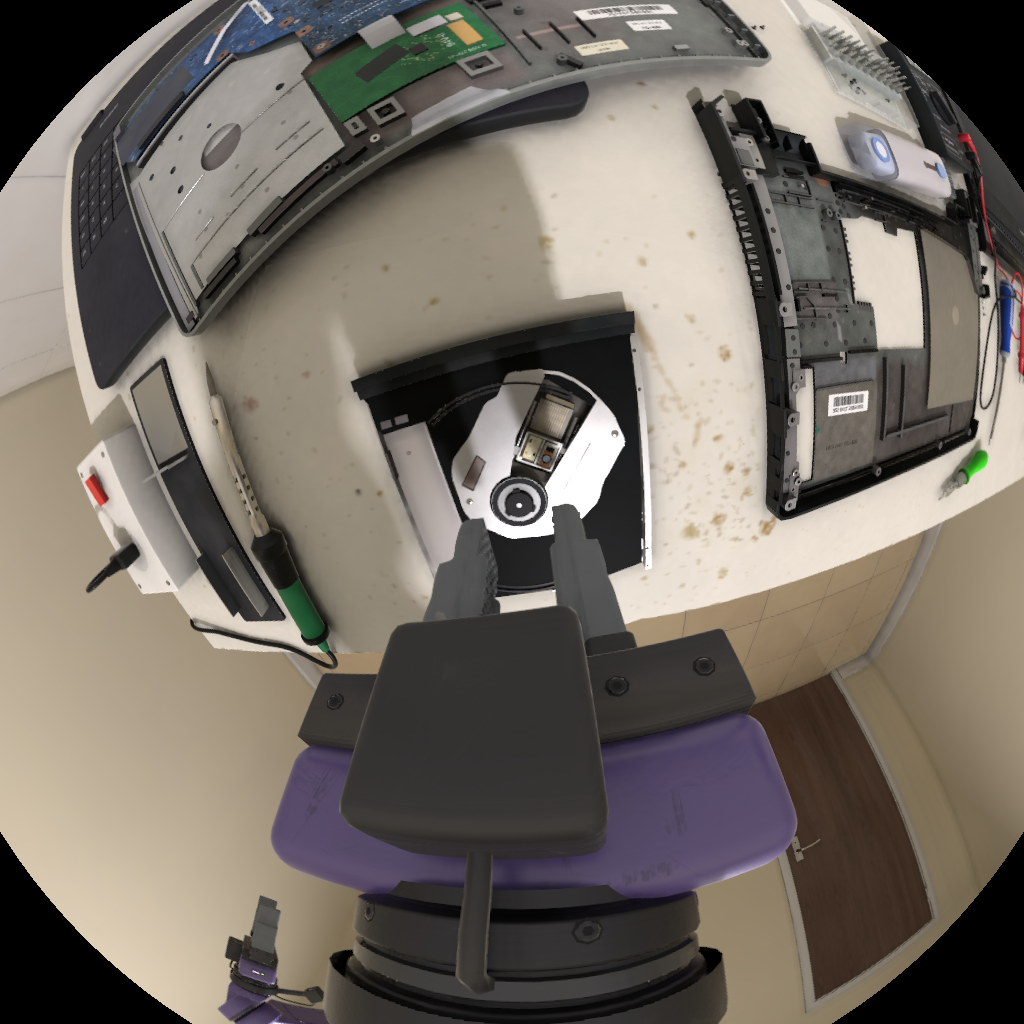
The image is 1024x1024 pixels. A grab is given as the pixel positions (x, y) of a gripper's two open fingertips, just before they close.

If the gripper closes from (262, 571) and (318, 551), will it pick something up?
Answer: Yes

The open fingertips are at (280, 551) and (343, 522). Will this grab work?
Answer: No

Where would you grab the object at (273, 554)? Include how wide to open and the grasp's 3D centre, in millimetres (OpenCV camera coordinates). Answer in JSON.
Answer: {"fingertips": [[246, 518], [285, 514]], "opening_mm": 37, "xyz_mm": [-160, 3, 199]}

